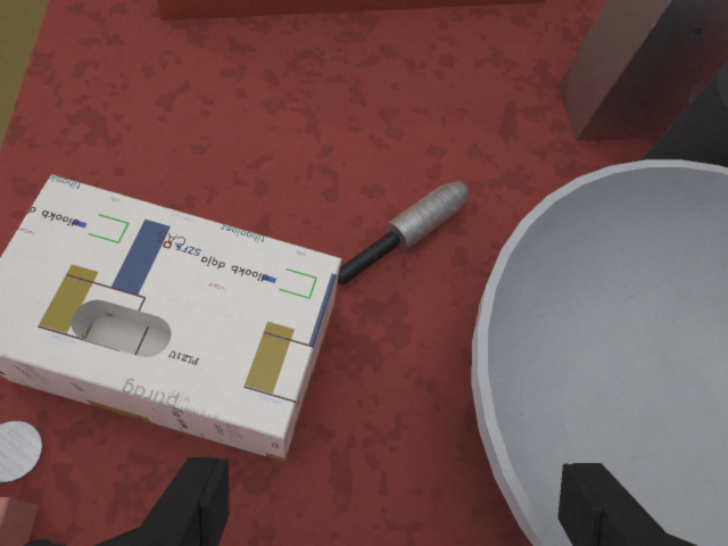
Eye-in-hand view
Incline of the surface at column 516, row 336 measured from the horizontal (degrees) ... 46
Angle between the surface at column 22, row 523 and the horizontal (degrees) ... 90
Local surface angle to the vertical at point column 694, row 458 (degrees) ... 90
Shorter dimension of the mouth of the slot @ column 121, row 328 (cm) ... 1.3
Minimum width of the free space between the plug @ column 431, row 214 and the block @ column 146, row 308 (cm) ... 0.7
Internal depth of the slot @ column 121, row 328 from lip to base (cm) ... 1.4
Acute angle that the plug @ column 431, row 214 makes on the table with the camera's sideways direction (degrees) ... 41
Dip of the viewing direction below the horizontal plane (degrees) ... 64
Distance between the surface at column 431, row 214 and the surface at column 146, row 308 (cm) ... 11.4
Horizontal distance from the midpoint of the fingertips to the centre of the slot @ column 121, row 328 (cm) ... 8.7
